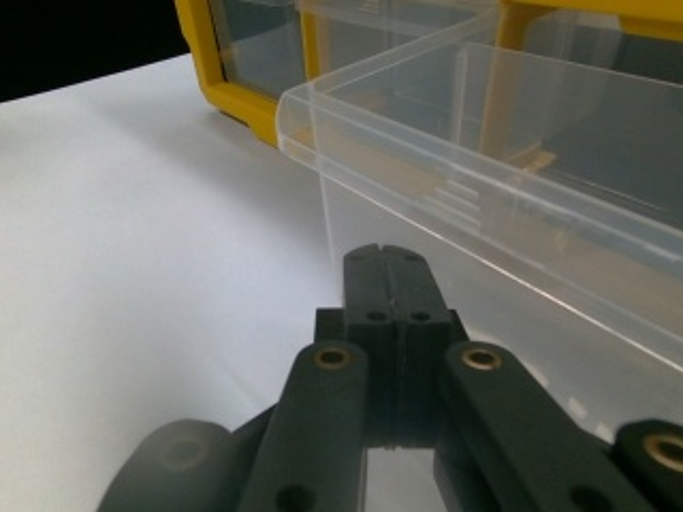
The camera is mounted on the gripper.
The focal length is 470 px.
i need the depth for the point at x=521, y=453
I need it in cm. The distance between the lens and the point at x=521, y=453 is 5.2 cm.
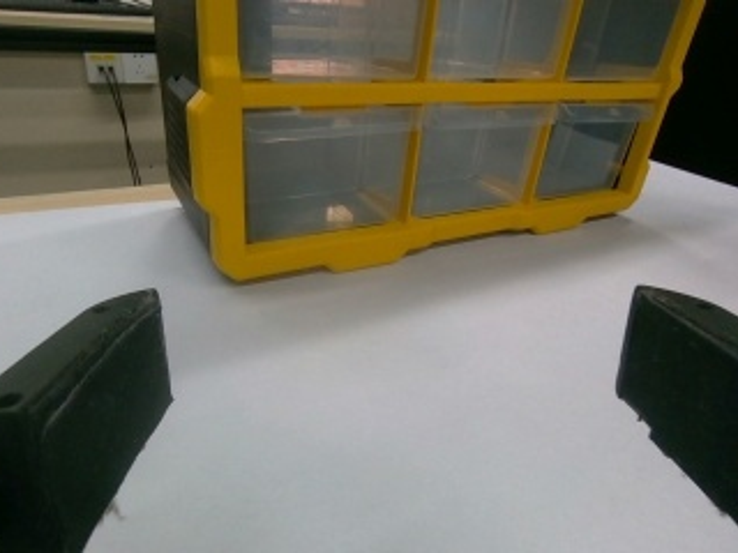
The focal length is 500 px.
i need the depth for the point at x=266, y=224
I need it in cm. The distance between the lens and the point at x=266, y=224 is 30.6 cm.
